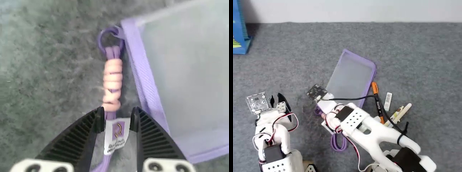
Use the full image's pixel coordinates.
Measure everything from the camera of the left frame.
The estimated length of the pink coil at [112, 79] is 4.2 centimetres.
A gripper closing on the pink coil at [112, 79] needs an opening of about 1.5 centimetres.
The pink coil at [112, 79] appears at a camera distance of 12.4 centimetres.
